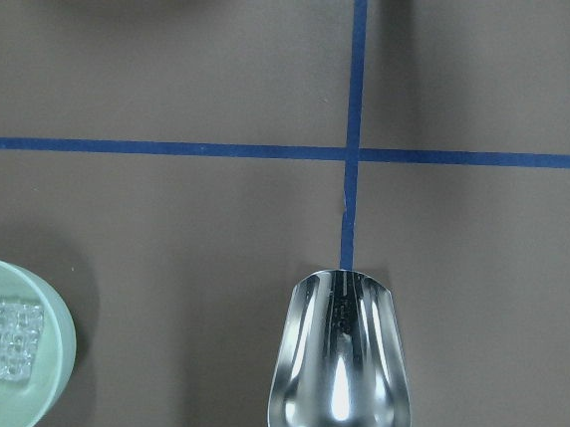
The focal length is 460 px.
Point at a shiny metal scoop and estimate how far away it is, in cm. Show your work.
Pixel: (340, 382)
Edges: (274, 373), (406, 373)
Size in pixels = 406 - 274 = 132 px
Real size: about 9.4 cm
Distance from the camera = focal length * real size / size in pixels = 460 * 9.4 / 132 = 32.8 cm
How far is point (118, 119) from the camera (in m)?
0.375
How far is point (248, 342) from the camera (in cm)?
36.1
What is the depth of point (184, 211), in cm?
36.9
